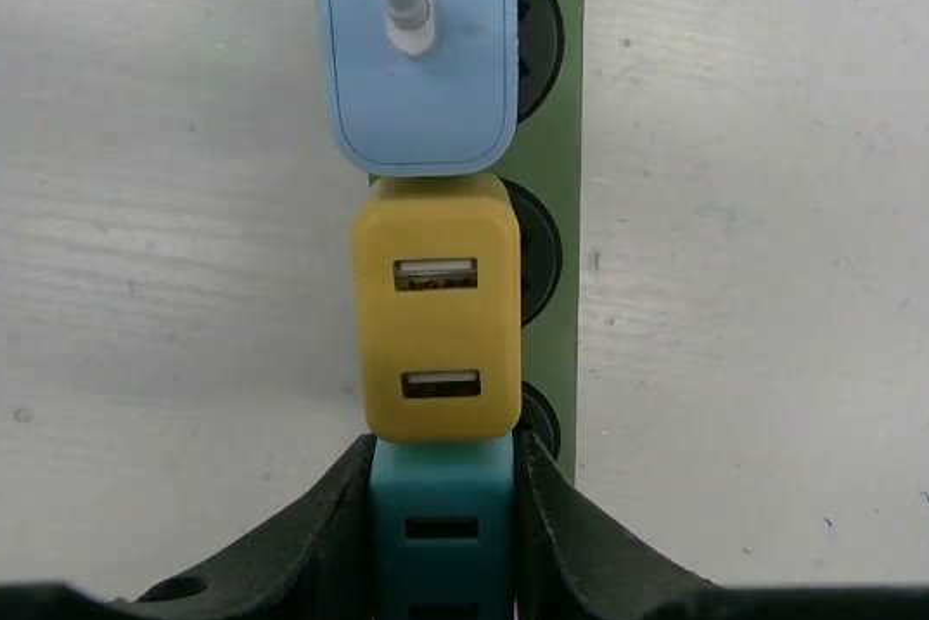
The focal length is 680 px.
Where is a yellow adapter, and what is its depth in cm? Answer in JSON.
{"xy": [433, 239], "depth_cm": 9.7}
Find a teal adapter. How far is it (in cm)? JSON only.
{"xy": [440, 497], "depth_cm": 10.9}
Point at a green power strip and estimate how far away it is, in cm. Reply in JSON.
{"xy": [540, 161], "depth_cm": 14.0}
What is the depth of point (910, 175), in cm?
20.2
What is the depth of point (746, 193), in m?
0.194
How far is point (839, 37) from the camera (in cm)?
18.3
